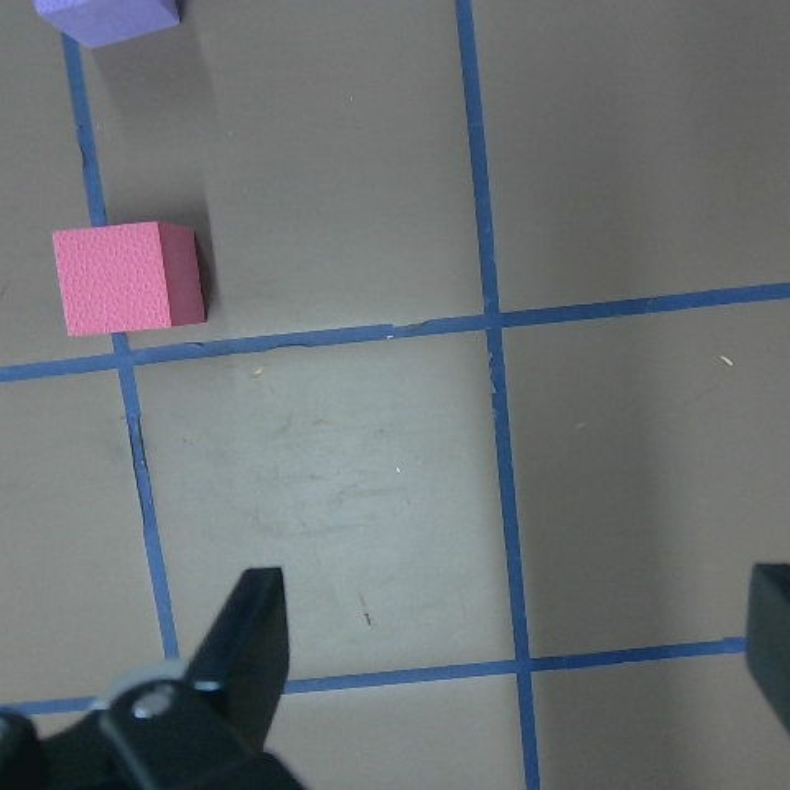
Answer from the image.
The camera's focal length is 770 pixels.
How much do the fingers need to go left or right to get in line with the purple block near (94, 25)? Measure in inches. left by 9 inches
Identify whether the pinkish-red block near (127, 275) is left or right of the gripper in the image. left
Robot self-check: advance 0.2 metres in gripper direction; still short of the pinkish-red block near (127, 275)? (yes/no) yes
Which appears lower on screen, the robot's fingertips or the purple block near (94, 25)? the robot's fingertips
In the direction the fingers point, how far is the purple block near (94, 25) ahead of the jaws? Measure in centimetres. 32 centimetres
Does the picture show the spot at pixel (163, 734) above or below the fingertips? below
